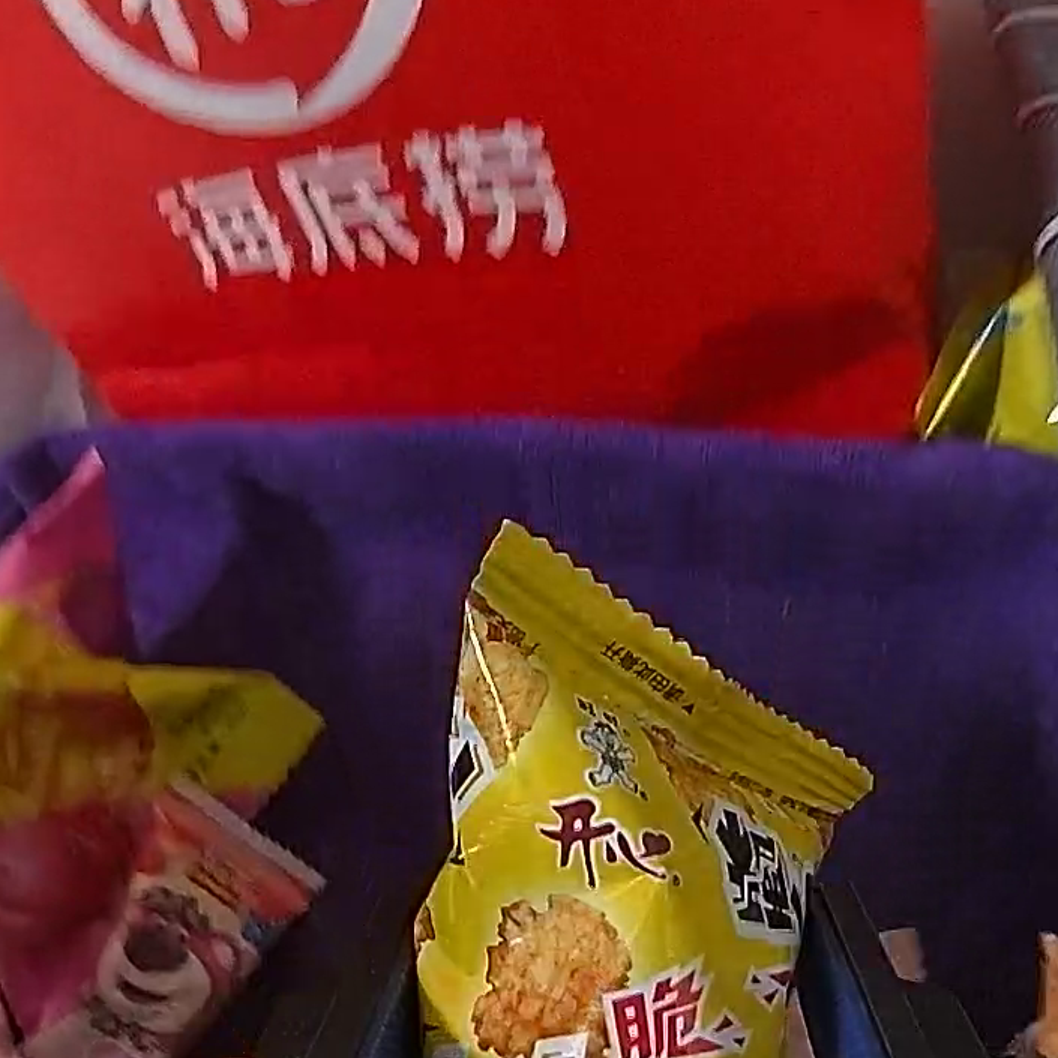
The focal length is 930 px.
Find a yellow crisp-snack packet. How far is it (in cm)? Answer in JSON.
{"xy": [641, 823], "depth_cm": 9.2}
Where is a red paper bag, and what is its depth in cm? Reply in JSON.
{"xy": [524, 84], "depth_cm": 13.0}
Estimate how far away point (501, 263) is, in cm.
16.7
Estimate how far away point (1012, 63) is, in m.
0.17
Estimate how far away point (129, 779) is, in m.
0.17
